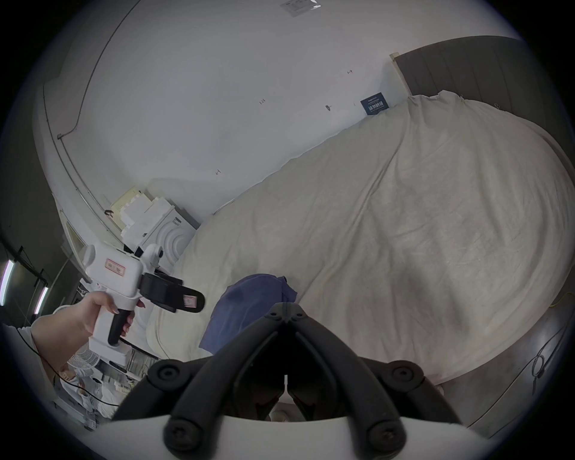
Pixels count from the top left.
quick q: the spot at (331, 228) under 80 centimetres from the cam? Yes.
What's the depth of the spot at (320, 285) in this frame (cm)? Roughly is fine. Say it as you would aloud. Twenty-nine centimetres.
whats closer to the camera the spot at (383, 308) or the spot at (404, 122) The spot at (383, 308).
